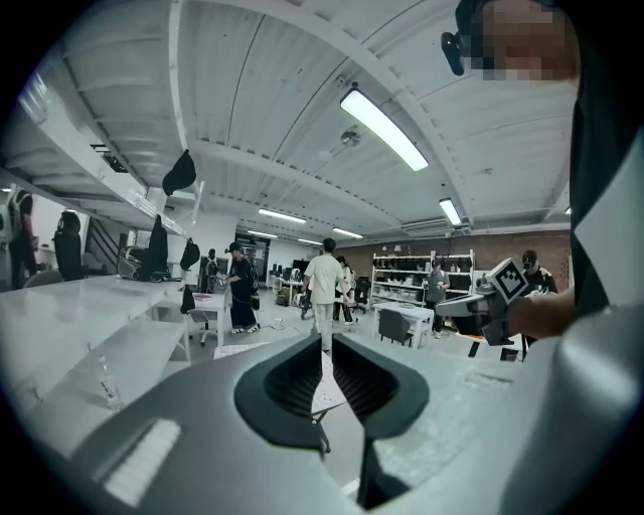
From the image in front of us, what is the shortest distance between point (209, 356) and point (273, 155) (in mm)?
2960

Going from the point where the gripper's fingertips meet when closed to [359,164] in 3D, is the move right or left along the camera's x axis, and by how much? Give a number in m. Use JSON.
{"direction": "right", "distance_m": 0.542}

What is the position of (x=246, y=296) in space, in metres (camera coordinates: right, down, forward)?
(-1.302, 0.631, 2.333)

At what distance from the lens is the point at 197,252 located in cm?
114.3

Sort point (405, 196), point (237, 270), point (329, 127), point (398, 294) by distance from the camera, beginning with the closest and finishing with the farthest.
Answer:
point (329, 127) → point (237, 270) → point (405, 196) → point (398, 294)

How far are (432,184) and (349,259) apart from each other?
3.696 metres

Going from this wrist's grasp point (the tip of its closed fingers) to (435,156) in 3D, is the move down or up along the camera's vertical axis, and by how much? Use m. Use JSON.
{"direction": "up", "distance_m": 1.447}

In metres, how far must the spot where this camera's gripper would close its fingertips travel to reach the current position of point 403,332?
2.039

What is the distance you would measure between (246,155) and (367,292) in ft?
15.836

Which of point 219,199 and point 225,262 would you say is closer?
point 219,199

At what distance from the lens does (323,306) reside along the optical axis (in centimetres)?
213.6

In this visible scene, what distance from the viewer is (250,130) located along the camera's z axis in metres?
1.496

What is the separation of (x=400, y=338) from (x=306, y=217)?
13.243 ft

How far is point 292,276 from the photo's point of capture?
16.490 feet

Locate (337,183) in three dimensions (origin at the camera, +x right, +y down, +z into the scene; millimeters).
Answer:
(256, -1421, 2686)

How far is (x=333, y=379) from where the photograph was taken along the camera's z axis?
697 millimetres

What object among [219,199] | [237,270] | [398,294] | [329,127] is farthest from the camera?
[398,294]

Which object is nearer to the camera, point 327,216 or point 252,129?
point 252,129

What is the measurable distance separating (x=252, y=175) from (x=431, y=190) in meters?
3.380

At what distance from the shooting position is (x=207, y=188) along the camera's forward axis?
9.522 feet

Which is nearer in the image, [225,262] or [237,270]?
[237,270]

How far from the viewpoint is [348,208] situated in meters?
3.669

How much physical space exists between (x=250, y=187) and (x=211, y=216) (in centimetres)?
199.5

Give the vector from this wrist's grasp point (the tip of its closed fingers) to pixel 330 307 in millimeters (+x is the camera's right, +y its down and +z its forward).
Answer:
(88, 670, 2071)

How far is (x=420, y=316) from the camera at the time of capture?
167.5 cm

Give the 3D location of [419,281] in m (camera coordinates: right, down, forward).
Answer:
(2.613, 0.623, 3.754)

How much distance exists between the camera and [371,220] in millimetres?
4266
